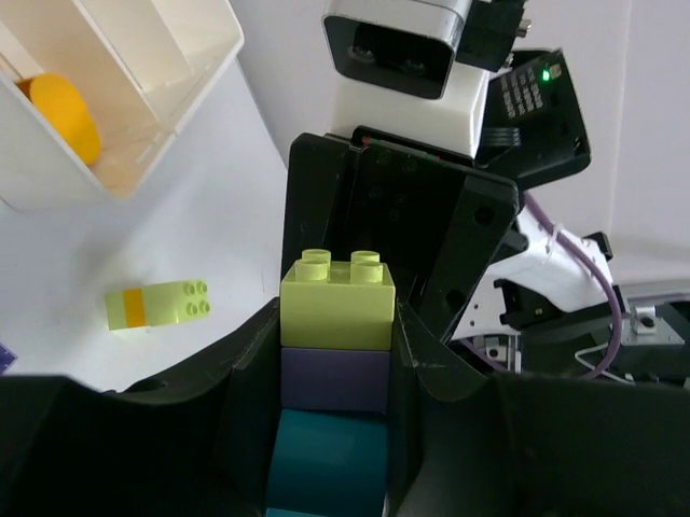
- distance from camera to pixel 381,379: 12 cm
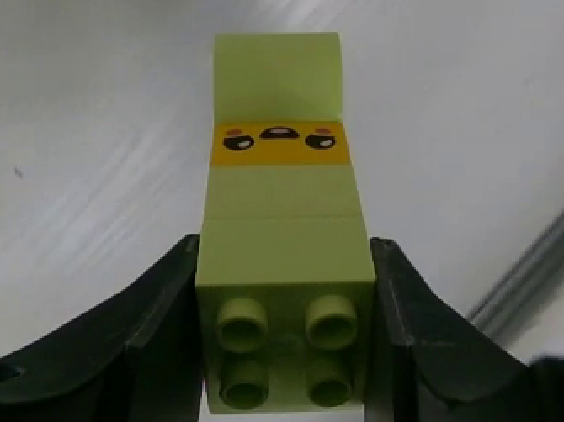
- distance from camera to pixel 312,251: 12 cm
